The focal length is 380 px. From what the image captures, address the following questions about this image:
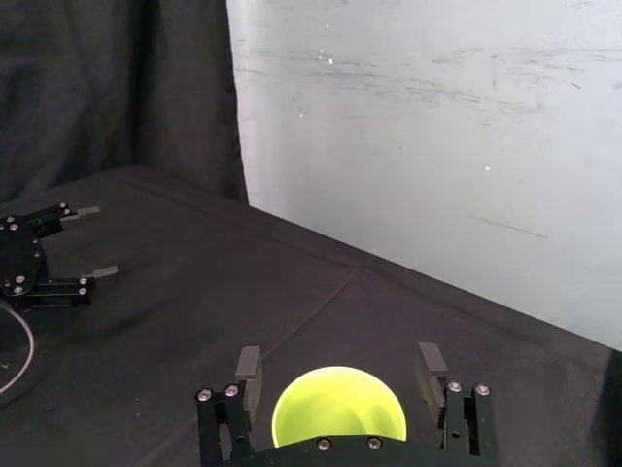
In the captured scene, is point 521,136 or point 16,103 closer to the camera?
point 521,136

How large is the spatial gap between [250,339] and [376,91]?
0.502 meters

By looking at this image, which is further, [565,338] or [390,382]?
[565,338]

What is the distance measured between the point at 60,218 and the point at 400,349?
33.4cm

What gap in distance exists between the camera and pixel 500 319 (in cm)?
38.0

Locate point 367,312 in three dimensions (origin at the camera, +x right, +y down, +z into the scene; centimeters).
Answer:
(5.5, 7.5, 39.5)

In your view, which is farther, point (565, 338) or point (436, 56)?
point (436, 56)

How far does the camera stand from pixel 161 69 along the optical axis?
0.698 meters

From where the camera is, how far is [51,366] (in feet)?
1.133

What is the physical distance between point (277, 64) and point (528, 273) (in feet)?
2.058

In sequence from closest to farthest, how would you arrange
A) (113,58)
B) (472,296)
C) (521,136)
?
1. (472,296)
2. (521,136)
3. (113,58)

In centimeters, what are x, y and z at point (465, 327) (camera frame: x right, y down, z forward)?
(14.7, 8.6, 37.3)

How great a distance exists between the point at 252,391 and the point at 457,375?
0.232 metres

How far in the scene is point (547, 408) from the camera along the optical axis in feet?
0.973

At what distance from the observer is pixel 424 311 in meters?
0.393

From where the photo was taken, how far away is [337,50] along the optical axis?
0.691 metres

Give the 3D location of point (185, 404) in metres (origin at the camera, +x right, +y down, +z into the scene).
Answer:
(-0.105, 0.134, 0.309)

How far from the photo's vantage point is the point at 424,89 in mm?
618

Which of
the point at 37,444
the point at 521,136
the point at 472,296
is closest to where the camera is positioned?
the point at 37,444

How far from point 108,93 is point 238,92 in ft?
1.014

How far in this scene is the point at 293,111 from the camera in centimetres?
82.2

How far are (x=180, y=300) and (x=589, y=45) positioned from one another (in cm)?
57.2

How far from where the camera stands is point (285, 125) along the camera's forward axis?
85.7 centimetres
